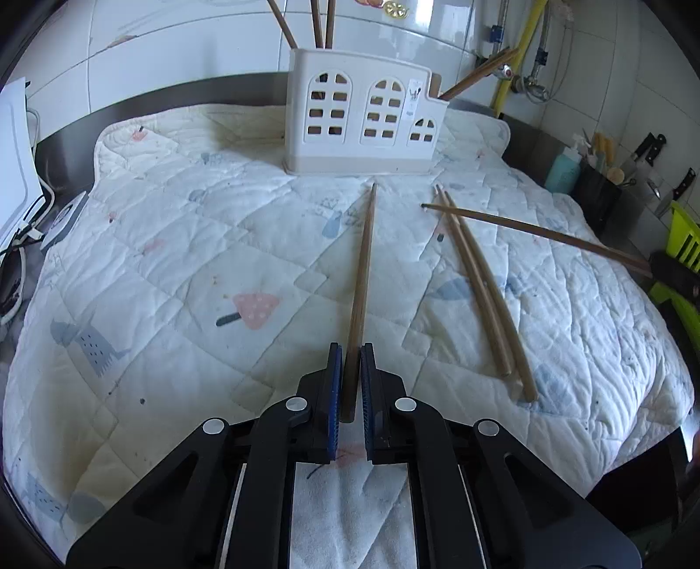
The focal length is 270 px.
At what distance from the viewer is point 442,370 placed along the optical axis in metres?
0.135

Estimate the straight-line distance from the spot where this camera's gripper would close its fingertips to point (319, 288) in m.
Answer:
0.050

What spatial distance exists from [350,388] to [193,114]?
1.296 ft

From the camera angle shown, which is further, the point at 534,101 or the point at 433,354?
the point at 534,101

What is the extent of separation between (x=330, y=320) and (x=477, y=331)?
0.301ft

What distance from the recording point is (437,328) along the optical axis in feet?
0.505

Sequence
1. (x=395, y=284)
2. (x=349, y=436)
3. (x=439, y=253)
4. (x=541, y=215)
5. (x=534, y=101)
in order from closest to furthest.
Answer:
(x=349, y=436), (x=395, y=284), (x=439, y=253), (x=541, y=215), (x=534, y=101)

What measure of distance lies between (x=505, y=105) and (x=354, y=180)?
0.475m

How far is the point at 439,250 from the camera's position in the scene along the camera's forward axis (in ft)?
0.685

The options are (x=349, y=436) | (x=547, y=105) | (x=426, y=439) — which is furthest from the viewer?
(x=547, y=105)

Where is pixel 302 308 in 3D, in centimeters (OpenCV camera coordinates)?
(-2.8, 1.4, 15.1)

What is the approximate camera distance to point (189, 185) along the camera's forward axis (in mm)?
238

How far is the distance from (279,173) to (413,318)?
0.217 meters

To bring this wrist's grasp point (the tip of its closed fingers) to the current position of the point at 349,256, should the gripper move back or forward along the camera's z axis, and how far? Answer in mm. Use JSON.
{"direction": "forward", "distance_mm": 57}

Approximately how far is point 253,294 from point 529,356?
18.0 cm

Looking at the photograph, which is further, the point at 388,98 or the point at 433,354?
the point at 388,98

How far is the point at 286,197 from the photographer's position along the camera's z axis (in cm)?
23.6

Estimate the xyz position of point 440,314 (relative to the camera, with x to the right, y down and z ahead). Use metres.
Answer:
(0.055, 0.019, 0.162)

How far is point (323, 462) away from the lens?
0.065 m

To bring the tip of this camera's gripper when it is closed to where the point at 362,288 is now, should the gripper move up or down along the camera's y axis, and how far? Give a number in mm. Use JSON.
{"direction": "up", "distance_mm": 32}

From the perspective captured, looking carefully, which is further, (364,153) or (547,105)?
(547,105)

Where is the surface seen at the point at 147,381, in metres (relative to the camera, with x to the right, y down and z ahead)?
(-0.104, 0.050, 0.101)

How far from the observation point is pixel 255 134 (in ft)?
1.092

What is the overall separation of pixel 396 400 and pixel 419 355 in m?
0.060

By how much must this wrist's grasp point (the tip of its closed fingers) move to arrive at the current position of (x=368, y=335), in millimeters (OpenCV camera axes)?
(9, -6, 14)

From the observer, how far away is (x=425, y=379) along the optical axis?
0.130 meters

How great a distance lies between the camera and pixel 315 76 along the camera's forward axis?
0.658ft
